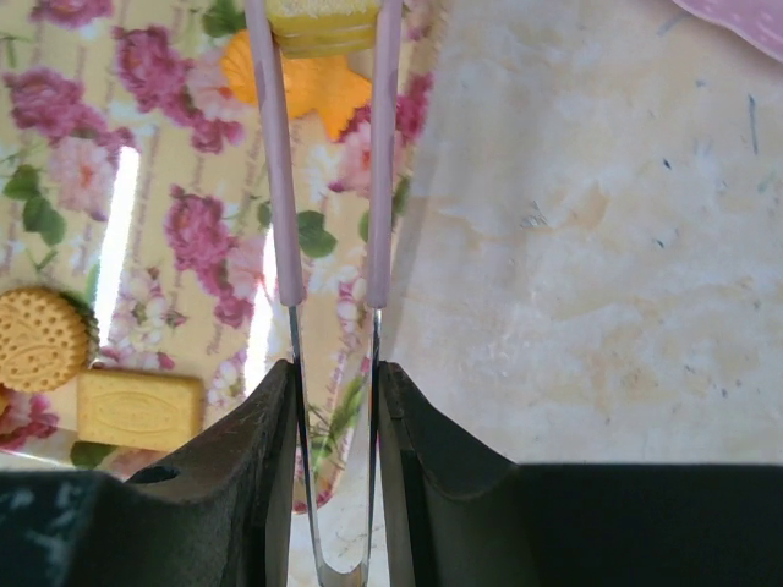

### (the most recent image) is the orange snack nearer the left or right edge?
left

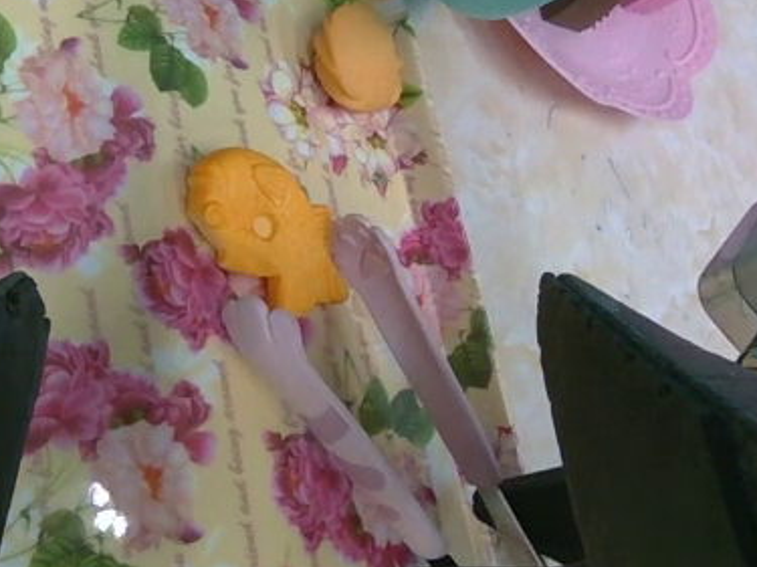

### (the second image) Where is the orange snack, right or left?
left

